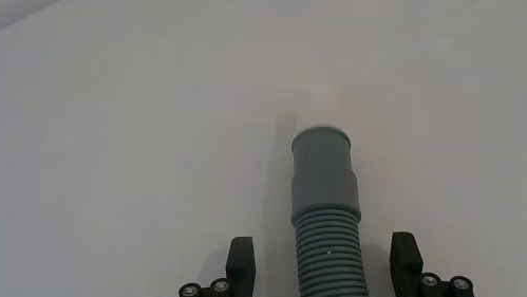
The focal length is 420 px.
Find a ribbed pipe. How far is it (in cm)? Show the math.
Position in the image: (333, 286)
Edges: (299, 281), (362, 270)
Span in the image = sqrt((362 - 299)**2 + (281 - 270)**2) = 64 px
Actual span ~ 2.4 cm
Distance = focal length * actual span / span in the image = 420 * 2.4 / 64 = 15.8 cm
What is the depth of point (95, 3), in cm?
27.1
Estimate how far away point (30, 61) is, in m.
0.25
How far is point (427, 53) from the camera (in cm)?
22.9
